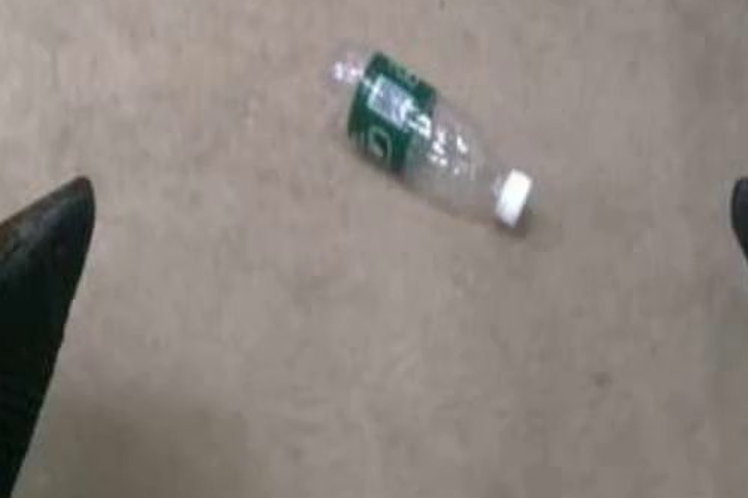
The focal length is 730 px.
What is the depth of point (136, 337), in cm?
52.0
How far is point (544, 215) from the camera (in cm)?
62.6
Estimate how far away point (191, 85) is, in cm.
67.9
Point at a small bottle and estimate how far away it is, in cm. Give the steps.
Pixel: (404, 127)
Edges: (330, 73), (524, 206)
Size in the image = √((524 − 330)² + (206 − 73)²) = 235 px
Physical size ≈ 21.1 cm
Distance from the camera = focal length × physical size / size in the image = 730 × 21.1 / 235 = 65.5 cm
